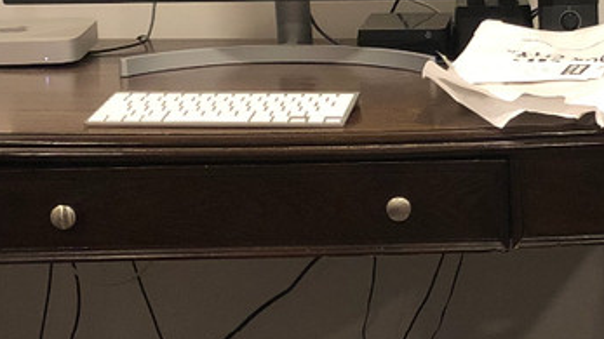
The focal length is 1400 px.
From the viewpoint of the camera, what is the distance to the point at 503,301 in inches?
85.7

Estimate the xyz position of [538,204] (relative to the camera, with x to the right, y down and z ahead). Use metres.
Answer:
(0.25, 0.04, 1.48)

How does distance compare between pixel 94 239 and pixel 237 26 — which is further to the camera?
pixel 237 26

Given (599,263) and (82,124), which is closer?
(82,124)

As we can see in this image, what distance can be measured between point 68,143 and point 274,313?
81cm

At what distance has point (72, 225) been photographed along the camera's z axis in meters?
1.50

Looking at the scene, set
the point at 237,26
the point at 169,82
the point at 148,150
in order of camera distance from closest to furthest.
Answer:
the point at 148,150 → the point at 169,82 → the point at 237,26

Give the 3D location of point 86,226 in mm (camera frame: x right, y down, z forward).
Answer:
(-232, 62, 1503)

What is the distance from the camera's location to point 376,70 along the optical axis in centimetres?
176

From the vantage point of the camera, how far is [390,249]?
4.91ft

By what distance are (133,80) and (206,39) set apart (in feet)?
1.19

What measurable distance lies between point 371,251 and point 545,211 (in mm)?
186

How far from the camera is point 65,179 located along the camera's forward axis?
149cm

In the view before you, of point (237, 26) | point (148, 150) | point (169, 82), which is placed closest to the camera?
point (148, 150)

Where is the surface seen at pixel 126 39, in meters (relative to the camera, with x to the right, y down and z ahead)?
(-0.26, -0.20, 2.10)

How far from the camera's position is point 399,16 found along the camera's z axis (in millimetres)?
1925

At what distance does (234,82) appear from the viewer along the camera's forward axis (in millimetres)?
1712

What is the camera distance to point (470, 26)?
179 centimetres

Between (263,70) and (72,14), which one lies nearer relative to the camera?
(263,70)

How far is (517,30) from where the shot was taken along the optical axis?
167 cm

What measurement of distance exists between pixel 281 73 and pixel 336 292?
0.55m

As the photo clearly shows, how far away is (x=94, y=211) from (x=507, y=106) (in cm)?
45

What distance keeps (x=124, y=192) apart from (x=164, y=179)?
0.15 ft
